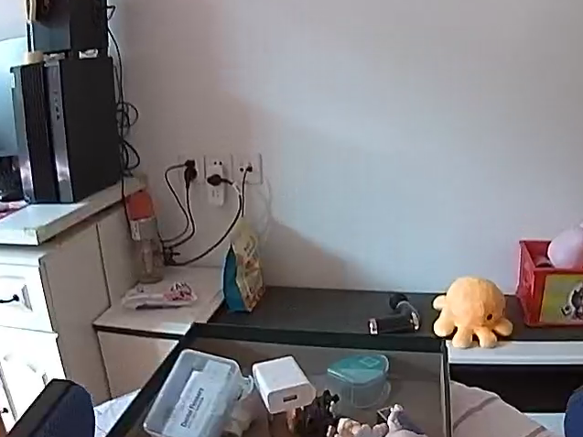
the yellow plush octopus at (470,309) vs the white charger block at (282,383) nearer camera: The white charger block
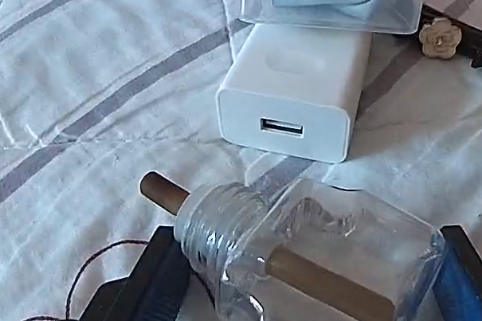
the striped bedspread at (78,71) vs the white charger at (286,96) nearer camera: The white charger
